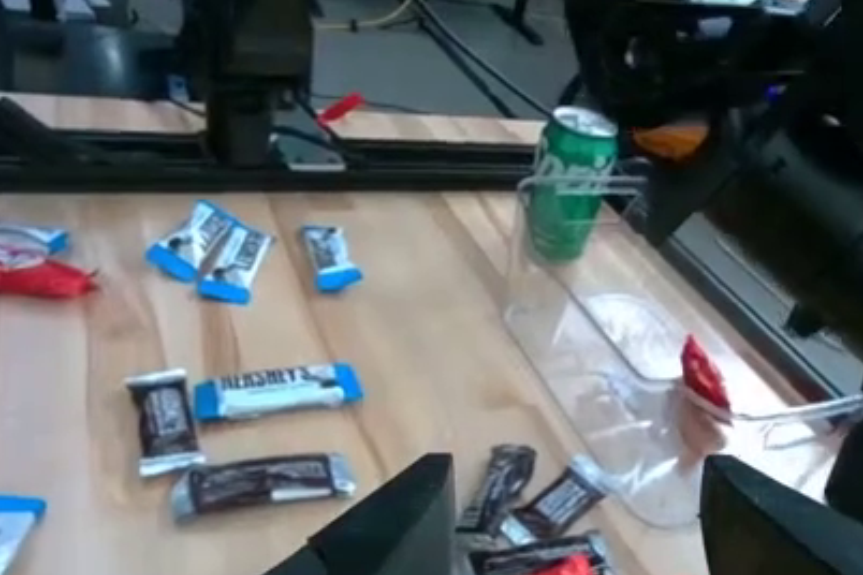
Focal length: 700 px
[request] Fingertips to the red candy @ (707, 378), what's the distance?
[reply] 41.3 cm away.
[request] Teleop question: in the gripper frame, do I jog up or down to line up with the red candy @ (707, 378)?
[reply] Move down.
